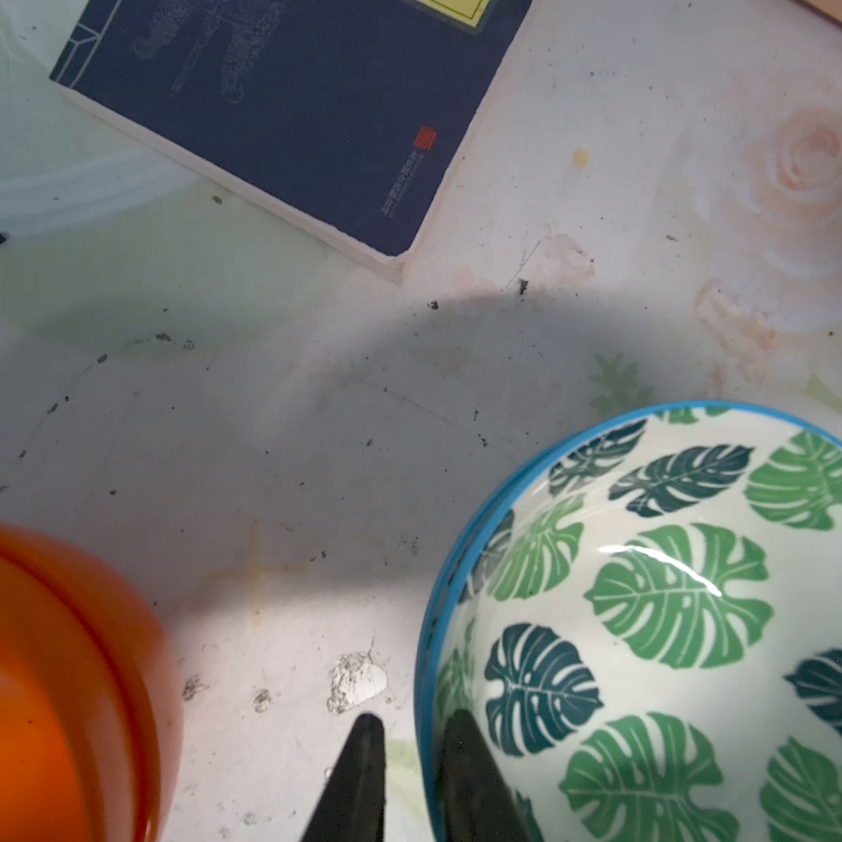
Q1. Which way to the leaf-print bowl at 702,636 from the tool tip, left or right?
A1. Right

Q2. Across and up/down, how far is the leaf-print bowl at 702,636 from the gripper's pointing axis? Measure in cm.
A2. Right 8.3 centimetres / down 2.1 centimetres

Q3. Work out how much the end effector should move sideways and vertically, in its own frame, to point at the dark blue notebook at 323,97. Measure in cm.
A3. Left 2.9 centimetres / up 11.1 centimetres

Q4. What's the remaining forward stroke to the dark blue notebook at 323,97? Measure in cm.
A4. 11.4 centimetres

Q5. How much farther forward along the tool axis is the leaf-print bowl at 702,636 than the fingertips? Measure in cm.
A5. 3.6 centimetres

